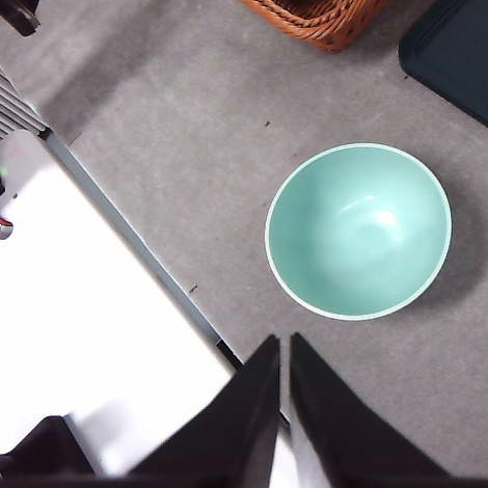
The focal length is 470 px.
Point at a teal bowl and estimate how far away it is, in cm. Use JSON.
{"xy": [358, 227], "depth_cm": 35.7}
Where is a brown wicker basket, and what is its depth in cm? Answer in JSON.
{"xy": [328, 20], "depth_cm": 35.1}
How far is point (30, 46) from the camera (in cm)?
55.3
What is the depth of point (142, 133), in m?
0.456
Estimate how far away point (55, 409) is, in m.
0.389
